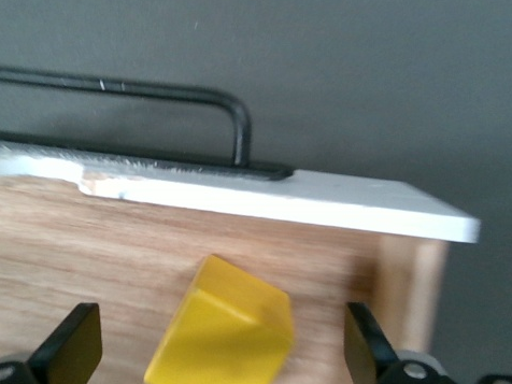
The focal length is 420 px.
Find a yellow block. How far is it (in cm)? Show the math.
Pixel: (228, 340)
Endpoints: (174, 317), (278, 371)
Size in the image = sqrt((278 - 174)^2 + (371 - 317)^2) = 117 px
Actual size ≈ 5.3 cm
Depth = focal length * actual size / size in the image = 420 * 5.3 / 117 = 19.0 cm
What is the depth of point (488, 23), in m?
0.302
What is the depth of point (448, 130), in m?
0.317
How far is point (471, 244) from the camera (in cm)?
33.2
